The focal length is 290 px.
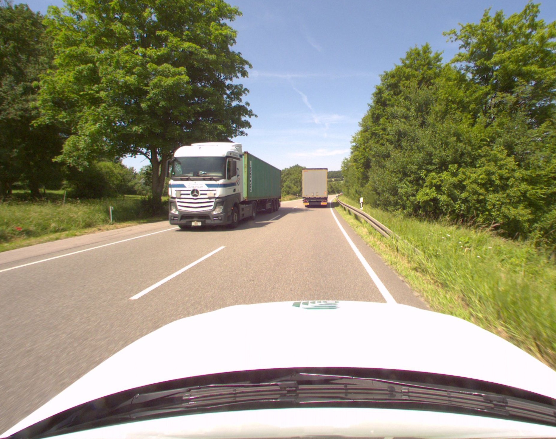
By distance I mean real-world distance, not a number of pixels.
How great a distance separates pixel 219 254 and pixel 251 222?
8311 mm

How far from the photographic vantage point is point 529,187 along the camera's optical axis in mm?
9053

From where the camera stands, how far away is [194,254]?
784 cm

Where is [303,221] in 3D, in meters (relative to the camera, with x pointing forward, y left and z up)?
(15.46, -1.43, -0.10)

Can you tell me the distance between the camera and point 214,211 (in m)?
13.2

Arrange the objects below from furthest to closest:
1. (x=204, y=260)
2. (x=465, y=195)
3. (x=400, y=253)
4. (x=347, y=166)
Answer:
1. (x=347, y=166)
2. (x=465, y=195)
3. (x=204, y=260)
4. (x=400, y=253)

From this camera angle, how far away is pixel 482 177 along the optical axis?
959 centimetres

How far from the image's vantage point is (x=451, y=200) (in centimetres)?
1041

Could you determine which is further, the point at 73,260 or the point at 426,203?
the point at 426,203

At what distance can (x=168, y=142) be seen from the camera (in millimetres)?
17952

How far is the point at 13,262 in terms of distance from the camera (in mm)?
7681

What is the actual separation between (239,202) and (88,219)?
9.40 m

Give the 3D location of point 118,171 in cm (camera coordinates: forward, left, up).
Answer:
(5377, 2748, 861)

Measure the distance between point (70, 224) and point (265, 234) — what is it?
11.9 m

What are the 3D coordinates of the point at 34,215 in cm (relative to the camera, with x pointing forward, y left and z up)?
(1526, 1141, 29)

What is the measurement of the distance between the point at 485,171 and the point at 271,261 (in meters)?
9.20

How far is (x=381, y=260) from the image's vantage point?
633 centimetres

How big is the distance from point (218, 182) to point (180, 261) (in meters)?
6.67

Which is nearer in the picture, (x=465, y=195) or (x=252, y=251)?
(x=252, y=251)

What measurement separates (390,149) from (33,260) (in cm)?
1379

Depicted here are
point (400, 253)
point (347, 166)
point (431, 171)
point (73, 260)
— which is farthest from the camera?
point (347, 166)

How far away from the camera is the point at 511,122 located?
408 inches

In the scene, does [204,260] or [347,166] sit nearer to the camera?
[204,260]
